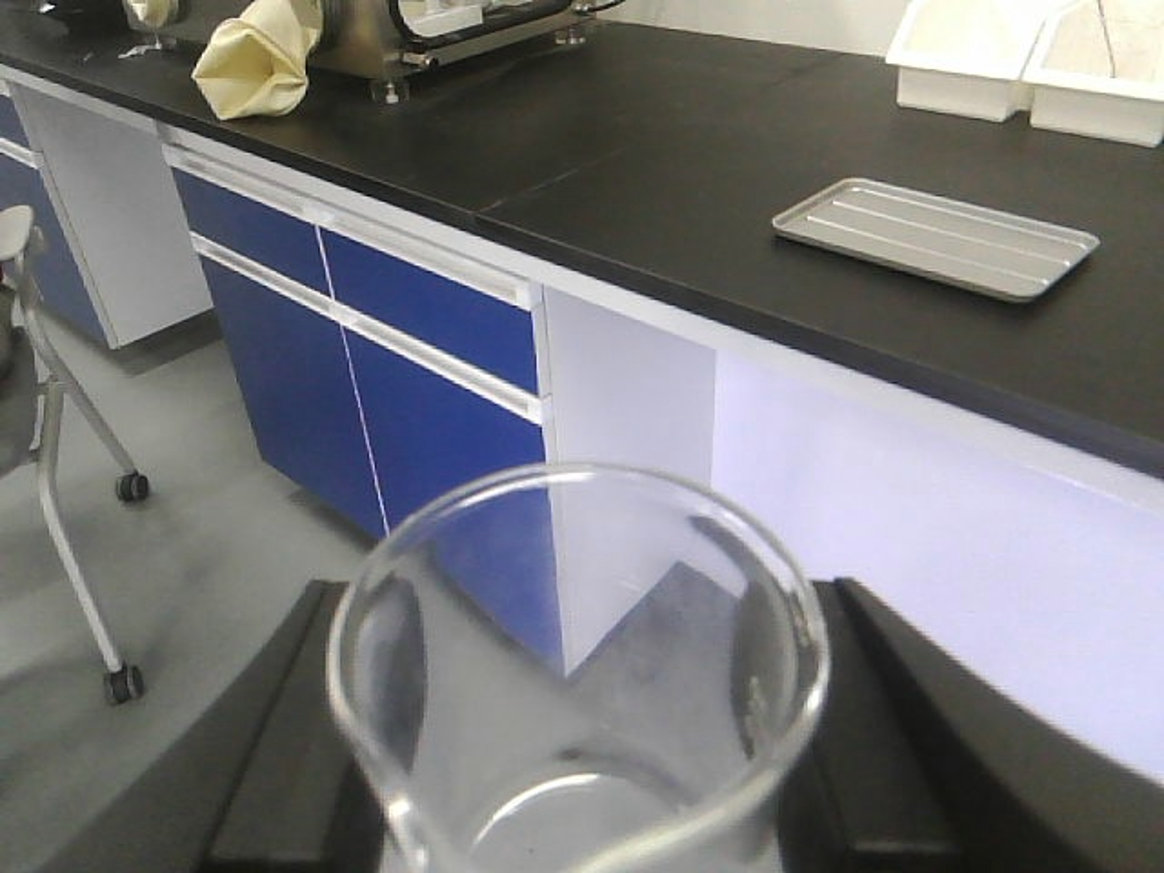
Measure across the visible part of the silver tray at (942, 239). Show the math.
Actual span ≈ 23.8 cm
Endpoints: (799, 204), (1066, 271)
Span in the image = √((1066 − 799)² + (271 − 204)²) = 275 px
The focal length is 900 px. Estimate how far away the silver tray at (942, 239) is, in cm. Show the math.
Depth = focal length × actual span / span in the image = 900 × 23.8 / 275 = 77.9 cm
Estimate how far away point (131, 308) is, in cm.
213.8
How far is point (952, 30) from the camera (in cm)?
113.6
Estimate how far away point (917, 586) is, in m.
1.20
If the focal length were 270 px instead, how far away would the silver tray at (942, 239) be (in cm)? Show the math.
Depth = focal length × actual span / span in the image = 270 × 23.8 / 275 = 23.4 cm
